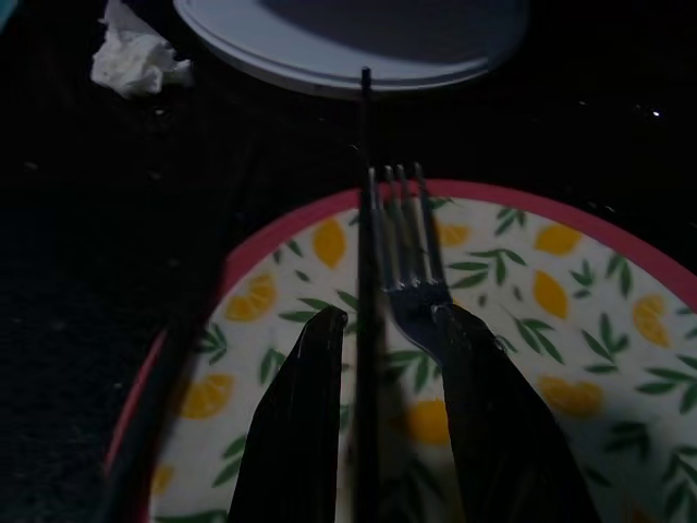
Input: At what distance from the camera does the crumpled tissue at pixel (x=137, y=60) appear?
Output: 22.7 cm.
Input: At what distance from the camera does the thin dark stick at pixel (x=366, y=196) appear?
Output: 18.1 cm.
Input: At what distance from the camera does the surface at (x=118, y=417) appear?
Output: 13.4 cm.
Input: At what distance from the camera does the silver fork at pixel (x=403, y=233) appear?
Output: 16.9 cm.
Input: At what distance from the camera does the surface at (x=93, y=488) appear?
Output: 12.4 cm.
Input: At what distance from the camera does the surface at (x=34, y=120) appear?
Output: 21.1 cm.
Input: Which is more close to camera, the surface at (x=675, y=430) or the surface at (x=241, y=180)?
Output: The closer one is the surface at (x=675, y=430).
